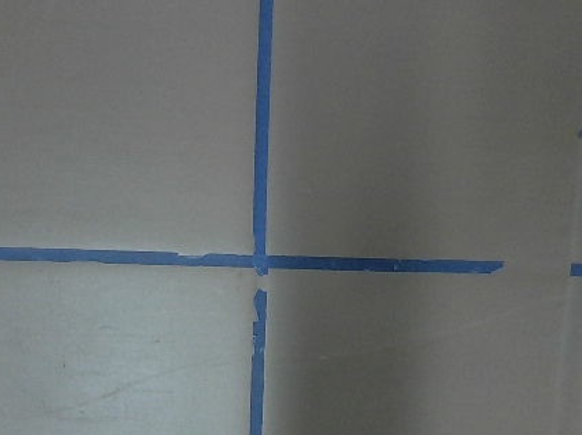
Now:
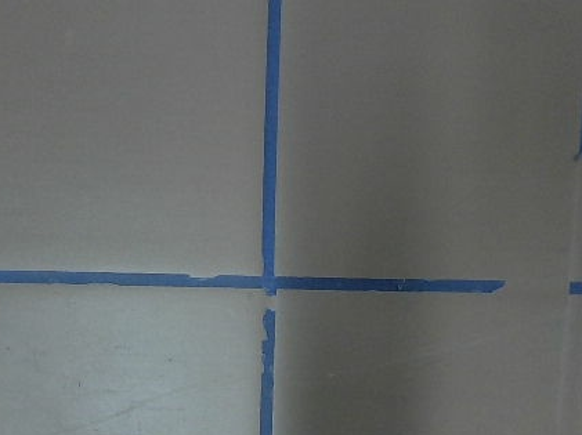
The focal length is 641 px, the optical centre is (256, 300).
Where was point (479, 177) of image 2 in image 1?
[479, 153]
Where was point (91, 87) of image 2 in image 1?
[75, 55]
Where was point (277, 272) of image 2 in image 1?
[268, 251]
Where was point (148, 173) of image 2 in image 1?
[135, 146]
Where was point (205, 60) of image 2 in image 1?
[195, 27]
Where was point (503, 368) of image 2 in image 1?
[501, 351]
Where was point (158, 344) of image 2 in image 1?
[145, 324]
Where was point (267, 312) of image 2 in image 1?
[258, 292]
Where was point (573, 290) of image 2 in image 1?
[573, 272]
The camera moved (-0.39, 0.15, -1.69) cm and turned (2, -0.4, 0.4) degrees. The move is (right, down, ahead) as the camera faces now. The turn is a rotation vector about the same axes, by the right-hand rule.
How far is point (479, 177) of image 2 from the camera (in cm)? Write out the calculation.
Same point in image 1: (479, 153)
Lens distortion: small
Corrected for the turn = (479, 153) rotated by (-2, 0.4, -0.4) degrees = (481, 174)
Disparity in y = 174 - 177 = -3 px, too small to triangulate
Depth ≈ 50.1 cm
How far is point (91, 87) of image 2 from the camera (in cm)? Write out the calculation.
Same point in image 1: (75, 55)
Lens distortion: small
Corrected for the turn = (75, 55) rotated by (-2, 0.4, -0.4) degrees = (80, 82)
Disparity in x = 80 - 91 = -11 px
Pixels from centre = 80 - 256 = -176 px
Depth = (focal length · move right - pixels from centre · move ahead) / disparity = (641 · (-0.39) - (-176) · (-1.69)) / (-11) = (-249.99 - 297.44) / (-11) = -547.43 / (-11) = 49.8 cm
